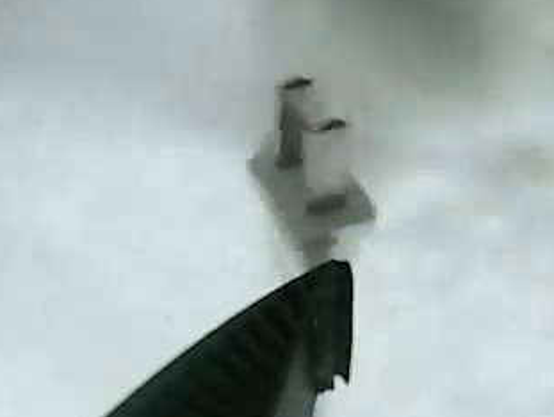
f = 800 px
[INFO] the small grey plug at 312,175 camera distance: 0.135 m
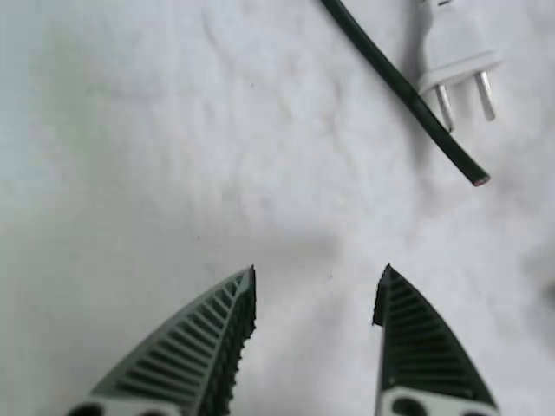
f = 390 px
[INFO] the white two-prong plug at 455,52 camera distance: 0.118 m
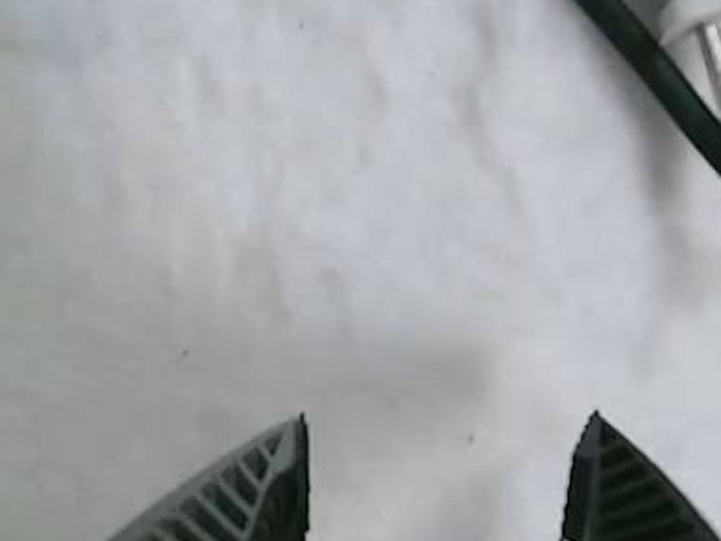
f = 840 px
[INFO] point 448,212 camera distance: 0.139 m
